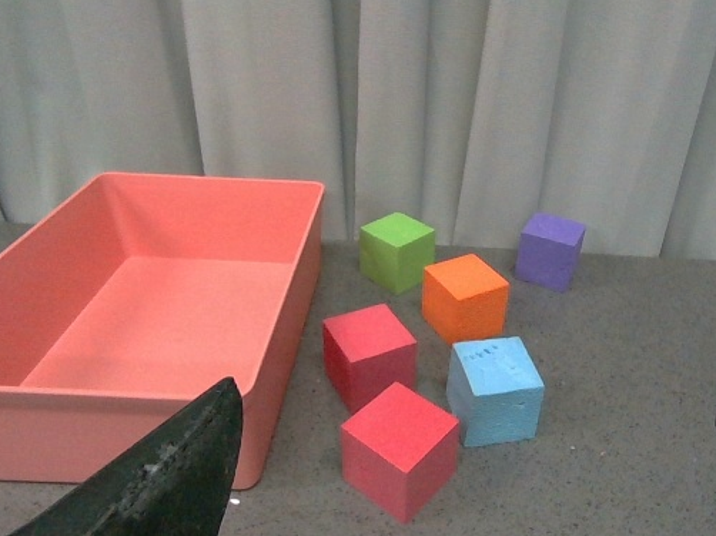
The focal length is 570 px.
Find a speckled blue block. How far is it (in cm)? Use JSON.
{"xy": [495, 391], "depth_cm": 42.1}
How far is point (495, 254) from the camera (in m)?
0.71
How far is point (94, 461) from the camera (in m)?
0.38
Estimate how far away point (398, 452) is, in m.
0.37
